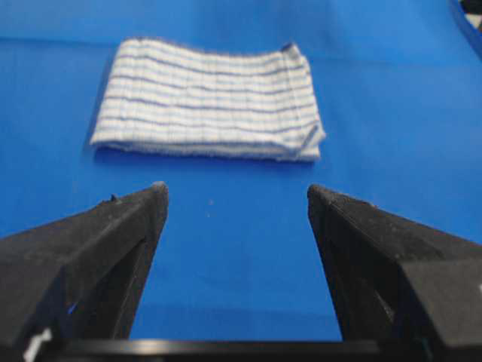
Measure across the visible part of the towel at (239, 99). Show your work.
Real span ≈ 18.4 cm
Endpoints: (104, 93), (315, 103)
Span in the image = √((315 − 104)² + (103 − 93)²) = 211 px
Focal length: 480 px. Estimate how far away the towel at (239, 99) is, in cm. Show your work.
Distance = focal length × real span / span in the image = 480 × 18.4 / 211 = 41.9 cm
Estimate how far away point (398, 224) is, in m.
0.116
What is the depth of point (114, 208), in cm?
13.0
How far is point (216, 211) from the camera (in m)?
0.355
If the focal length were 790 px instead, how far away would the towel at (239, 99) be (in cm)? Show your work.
Distance = focal length × real span / span in the image = 790 × 18.4 / 211 = 68.9 cm
